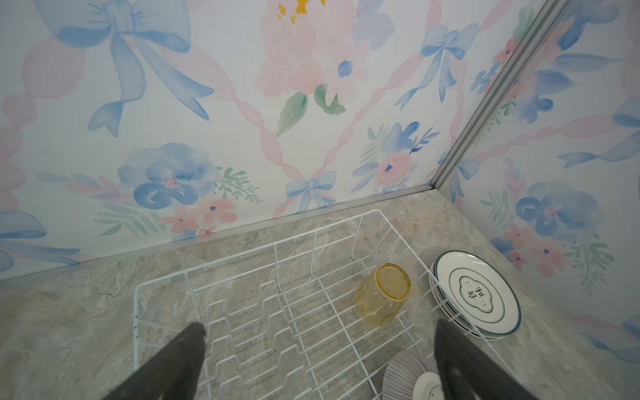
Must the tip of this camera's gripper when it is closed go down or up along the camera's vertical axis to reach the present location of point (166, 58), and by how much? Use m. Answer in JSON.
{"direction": "up", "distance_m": 0.237}

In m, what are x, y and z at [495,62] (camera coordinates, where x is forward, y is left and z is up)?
(0.559, -0.452, 0.334)

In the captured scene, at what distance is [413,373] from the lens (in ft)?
1.09

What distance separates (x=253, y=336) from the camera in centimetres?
39.7

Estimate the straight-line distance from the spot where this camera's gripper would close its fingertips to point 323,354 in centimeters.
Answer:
36.0

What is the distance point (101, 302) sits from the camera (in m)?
0.39

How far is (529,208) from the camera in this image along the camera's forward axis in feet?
1.97

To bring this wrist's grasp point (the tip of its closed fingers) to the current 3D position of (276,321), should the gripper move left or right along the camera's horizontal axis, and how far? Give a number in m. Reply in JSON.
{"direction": "left", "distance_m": 0.071}

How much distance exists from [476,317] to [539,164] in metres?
0.41

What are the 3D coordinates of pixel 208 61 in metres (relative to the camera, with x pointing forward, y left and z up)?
(0.325, 0.154, 0.195)

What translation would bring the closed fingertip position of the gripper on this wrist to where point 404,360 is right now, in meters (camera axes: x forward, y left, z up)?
(0.258, -0.142, -0.177)

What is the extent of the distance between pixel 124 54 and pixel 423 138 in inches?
26.08

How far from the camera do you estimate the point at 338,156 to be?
21.83 inches

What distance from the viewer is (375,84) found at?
46.3 cm

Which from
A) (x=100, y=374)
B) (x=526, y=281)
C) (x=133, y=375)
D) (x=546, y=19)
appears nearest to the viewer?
(x=133, y=375)

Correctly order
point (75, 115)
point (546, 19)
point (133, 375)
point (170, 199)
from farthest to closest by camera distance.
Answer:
point (546, 19) > point (170, 199) > point (75, 115) > point (133, 375)

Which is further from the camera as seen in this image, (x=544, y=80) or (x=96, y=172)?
(x=544, y=80)

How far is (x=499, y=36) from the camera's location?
0.51 m

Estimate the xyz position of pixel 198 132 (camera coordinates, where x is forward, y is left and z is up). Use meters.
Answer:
(0.380, 0.198, 0.117)

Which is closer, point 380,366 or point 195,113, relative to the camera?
point 195,113

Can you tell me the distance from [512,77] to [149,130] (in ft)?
2.70

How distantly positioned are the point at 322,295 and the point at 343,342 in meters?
0.09

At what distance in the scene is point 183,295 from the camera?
421mm

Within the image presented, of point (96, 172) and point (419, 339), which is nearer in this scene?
point (96, 172)

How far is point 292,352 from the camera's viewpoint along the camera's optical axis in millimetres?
391

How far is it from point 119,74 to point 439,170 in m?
0.86

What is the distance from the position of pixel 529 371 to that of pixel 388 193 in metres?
0.49
